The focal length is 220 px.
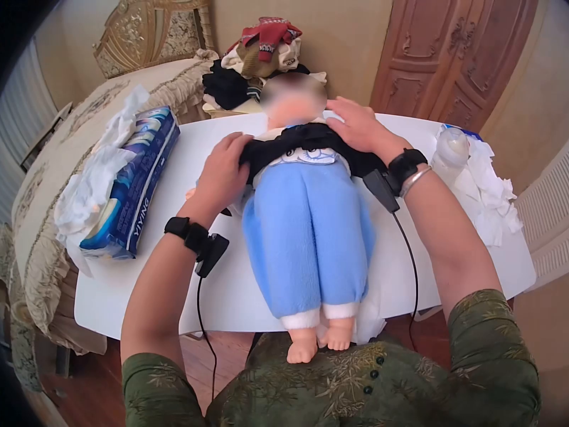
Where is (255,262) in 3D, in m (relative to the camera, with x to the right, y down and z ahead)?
(-0.042, 0.070, 0.309)

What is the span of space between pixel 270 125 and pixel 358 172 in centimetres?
20.7

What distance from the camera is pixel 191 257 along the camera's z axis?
0.27 meters

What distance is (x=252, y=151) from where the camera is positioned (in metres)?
0.36

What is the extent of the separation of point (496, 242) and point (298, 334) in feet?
1.58

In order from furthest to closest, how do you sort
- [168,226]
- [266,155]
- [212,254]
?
[266,155] → [212,254] → [168,226]

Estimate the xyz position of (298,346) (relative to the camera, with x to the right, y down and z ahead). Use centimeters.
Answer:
(1.2, 15.3, 22.0)

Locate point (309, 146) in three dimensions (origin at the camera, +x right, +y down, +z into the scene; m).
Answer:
(0.039, -0.108, 0.338)

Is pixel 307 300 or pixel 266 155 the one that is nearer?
pixel 307 300

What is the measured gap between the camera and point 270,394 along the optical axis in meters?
0.18

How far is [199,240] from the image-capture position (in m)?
0.29

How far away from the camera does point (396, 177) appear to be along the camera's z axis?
0.28 m

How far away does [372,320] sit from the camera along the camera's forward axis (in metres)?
0.29

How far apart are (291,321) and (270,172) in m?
0.22

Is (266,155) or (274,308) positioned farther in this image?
(266,155)

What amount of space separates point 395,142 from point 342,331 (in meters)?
0.28

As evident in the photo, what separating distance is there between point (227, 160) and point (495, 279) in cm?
39.7

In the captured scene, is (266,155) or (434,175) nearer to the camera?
(434,175)

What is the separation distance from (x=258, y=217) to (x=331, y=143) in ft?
0.56

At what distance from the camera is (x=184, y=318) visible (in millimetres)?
293

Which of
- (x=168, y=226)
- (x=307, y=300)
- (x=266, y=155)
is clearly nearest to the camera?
(x=307, y=300)

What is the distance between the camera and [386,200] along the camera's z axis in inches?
11.59

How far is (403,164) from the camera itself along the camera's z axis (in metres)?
0.26
